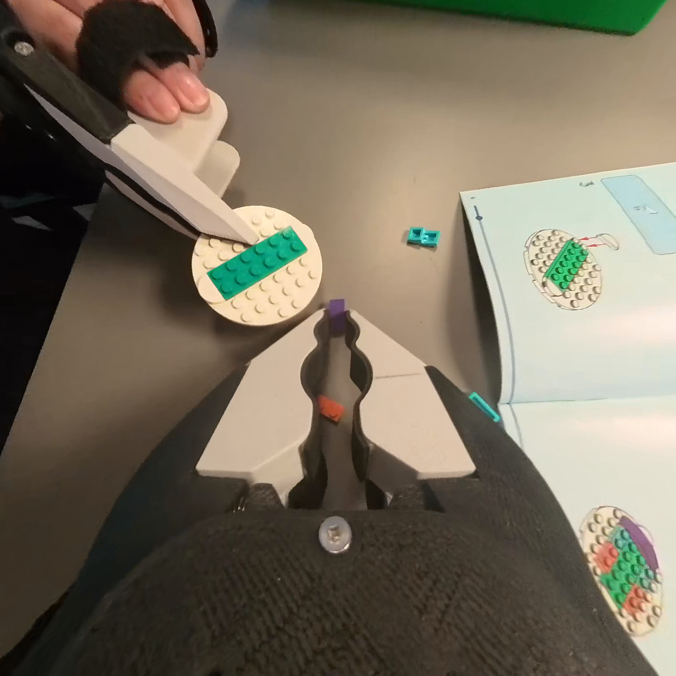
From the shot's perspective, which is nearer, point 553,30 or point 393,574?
point 393,574

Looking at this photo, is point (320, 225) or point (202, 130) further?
point (320, 225)

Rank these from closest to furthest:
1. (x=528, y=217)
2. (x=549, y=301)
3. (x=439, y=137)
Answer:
1. (x=549, y=301)
2. (x=528, y=217)
3. (x=439, y=137)

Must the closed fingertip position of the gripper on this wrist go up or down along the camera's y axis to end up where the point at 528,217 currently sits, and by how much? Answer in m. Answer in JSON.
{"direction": "up", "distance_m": 0.049}

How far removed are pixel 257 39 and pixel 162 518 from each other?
31.1cm

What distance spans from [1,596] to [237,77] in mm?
356

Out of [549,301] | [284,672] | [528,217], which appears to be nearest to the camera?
[284,672]

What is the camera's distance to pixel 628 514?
0.118 m

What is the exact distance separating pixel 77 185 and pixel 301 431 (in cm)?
40.0

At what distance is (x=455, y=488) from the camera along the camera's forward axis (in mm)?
61

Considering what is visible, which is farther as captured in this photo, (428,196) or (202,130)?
(428,196)

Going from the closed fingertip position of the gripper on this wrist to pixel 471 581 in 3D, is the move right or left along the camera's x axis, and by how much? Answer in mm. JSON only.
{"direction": "right", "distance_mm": 21}

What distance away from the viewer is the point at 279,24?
217 millimetres

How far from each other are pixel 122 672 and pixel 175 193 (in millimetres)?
147

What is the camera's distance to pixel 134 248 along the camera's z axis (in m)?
0.192

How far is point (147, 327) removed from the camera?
177 millimetres

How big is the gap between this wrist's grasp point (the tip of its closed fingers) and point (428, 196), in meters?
0.089

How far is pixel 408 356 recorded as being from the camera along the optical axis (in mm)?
100

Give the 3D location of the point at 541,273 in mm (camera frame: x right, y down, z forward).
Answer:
(94, -30, 132)

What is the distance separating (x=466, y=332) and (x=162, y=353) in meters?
0.175

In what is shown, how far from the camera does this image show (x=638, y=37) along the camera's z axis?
0.167m

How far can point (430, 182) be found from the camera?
0.554ft

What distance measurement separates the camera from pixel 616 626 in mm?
43

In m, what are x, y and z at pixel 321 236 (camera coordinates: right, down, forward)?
(-0.010, -0.062, 0.173)

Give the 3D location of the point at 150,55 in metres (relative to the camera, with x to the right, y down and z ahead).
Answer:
(-0.078, -0.118, 0.118)

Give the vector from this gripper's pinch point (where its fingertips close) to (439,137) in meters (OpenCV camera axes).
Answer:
(0.063, -0.110, 0.021)

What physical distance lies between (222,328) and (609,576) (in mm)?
213
